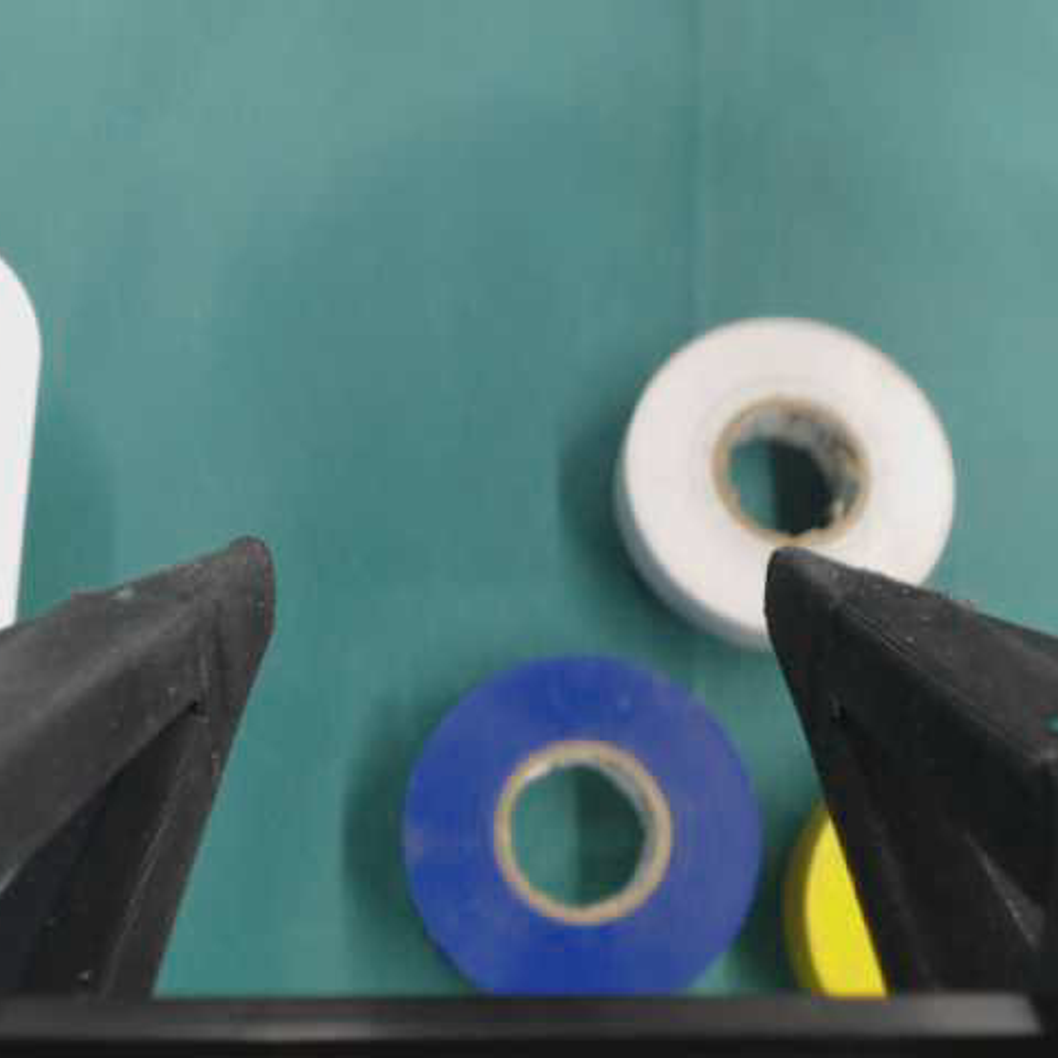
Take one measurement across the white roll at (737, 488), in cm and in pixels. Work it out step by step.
Actual size: about 7.8 cm
Edge pixels: (623, 537), (932, 407)
Apparent size = sqrt((932 - 623)^2 + (537 - 407)^2) = 335 px
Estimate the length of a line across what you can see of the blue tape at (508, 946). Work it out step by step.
Actual size: about 7.4 cm
Edge pixels: (404, 825), (759, 825)
Apparent size = 759 - 404 = 355 px
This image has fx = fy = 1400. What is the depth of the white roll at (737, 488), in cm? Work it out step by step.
Depth = focal length * actual size / apparent size = 1400 * 7.8 / 335 = 32.6 cm
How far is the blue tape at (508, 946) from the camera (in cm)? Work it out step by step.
Depth = focal length * actual size / apparent size = 1400 * 7.4 / 355 = 29.2 cm
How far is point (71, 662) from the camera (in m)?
0.114
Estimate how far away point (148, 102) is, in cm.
35.1
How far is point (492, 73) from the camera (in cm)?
36.2
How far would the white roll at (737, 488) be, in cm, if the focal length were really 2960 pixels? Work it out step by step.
Depth = focal length * actual size / apparent size = 2960 * 7.8 / 335 = 68.9 cm
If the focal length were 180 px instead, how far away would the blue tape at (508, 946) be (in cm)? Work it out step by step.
Depth = focal length * actual size / apparent size = 180 * 7.4 / 355 = 3.8 cm
